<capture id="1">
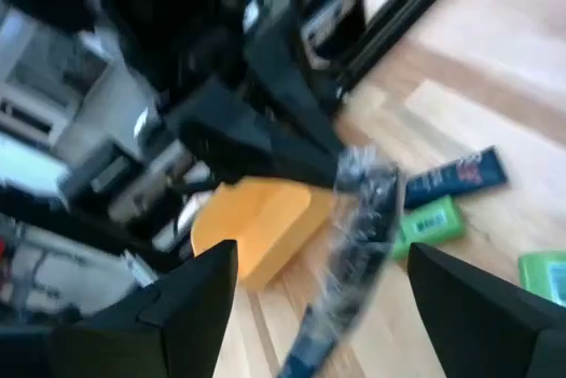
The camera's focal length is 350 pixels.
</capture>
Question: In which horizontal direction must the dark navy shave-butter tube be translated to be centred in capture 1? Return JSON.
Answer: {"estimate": "left"}

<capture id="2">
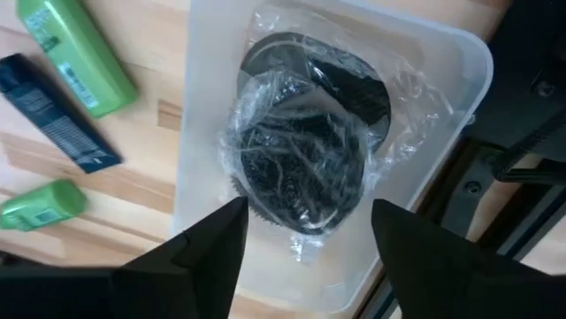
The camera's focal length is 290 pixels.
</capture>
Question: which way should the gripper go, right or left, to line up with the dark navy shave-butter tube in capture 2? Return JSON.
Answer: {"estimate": "left"}

